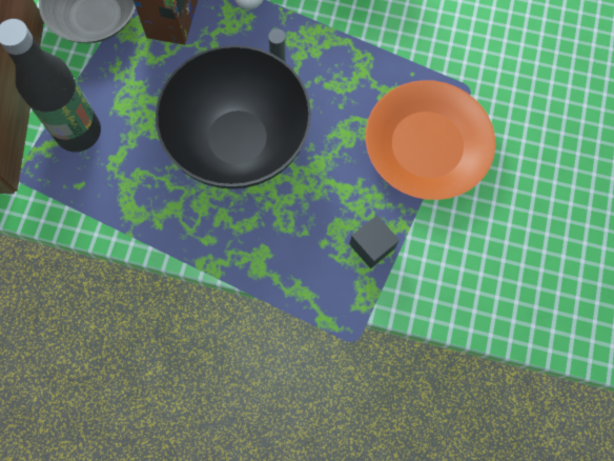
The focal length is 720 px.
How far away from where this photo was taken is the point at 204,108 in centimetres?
91.9

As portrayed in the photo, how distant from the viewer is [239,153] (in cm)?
91.0

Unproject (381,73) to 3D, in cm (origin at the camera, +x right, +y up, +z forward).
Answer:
(9.8, 20.8, 95.1)

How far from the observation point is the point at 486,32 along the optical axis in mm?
973

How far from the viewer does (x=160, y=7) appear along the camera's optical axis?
2.889 ft

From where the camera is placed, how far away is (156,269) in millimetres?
871

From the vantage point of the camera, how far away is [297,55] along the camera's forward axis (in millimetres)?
957

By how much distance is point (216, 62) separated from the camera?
894mm

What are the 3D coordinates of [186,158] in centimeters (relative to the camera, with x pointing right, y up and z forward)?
(-14.8, 8.8, 88.2)

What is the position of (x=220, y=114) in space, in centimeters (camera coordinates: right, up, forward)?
(-11.2, 15.0, 92.5)

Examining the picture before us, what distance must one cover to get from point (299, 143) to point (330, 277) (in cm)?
16.5

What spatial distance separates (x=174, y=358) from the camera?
66.55 inches

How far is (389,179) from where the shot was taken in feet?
2.904
